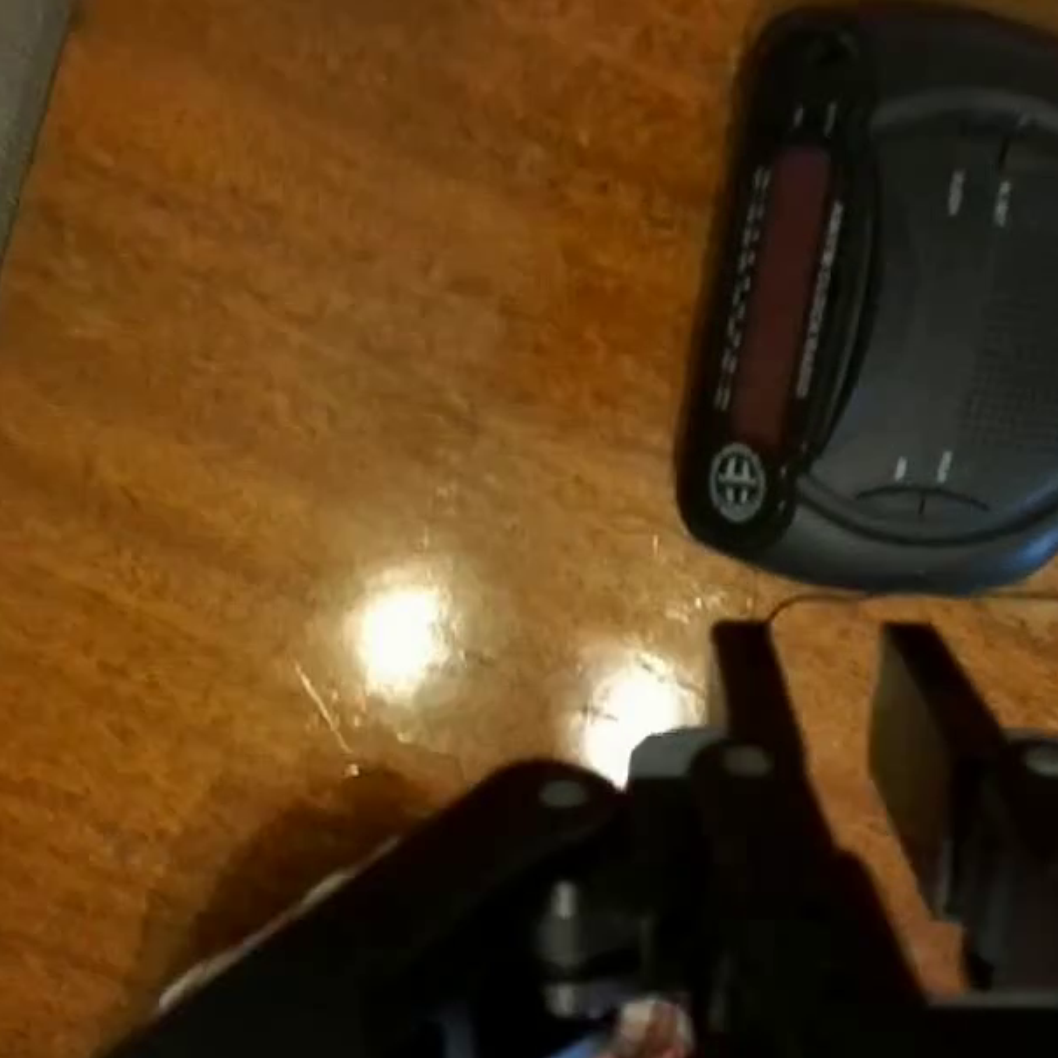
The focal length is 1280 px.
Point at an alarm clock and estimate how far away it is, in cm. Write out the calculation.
Pixel: (1018, 306)
Endpoints: (891, 592), (992, 17)
Apparent size = sqrt((992 - 891)^2 + (592 - 17)^2) = 584 px
Actual size ≈ 13.3 cm
Depth = focal length * actual size / apparent size = 1280 * 13.3 / 584 = 29.2 cm
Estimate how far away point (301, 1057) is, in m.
0.09
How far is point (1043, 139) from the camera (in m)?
0.28
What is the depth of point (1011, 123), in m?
0.28
